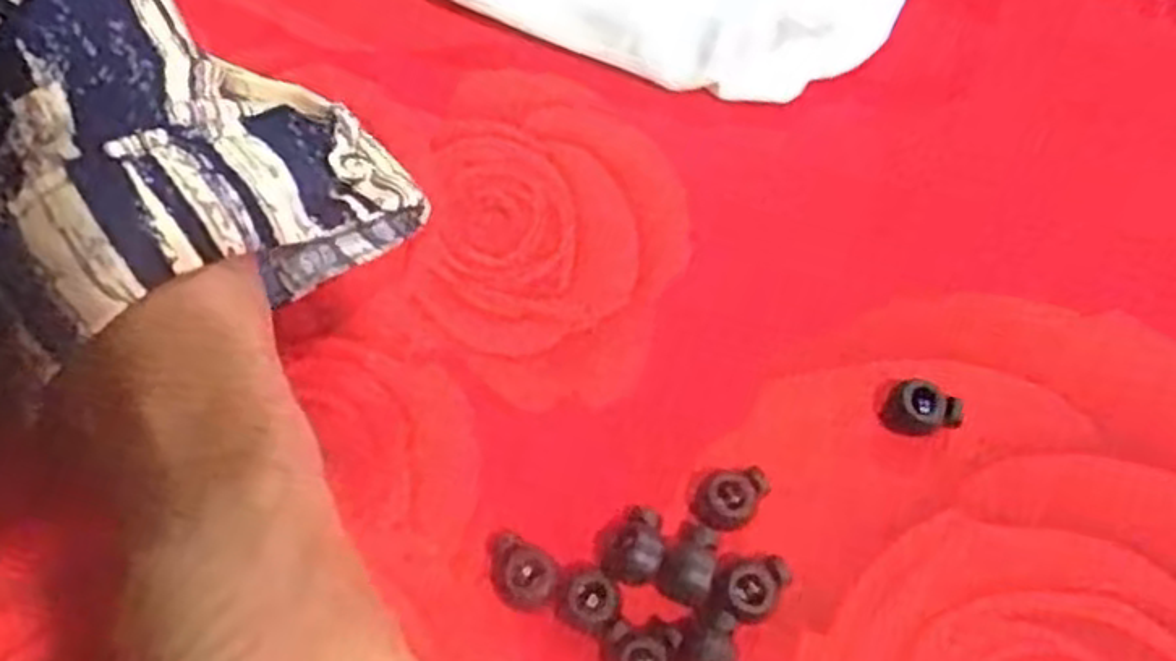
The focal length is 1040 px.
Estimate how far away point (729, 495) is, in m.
0.268
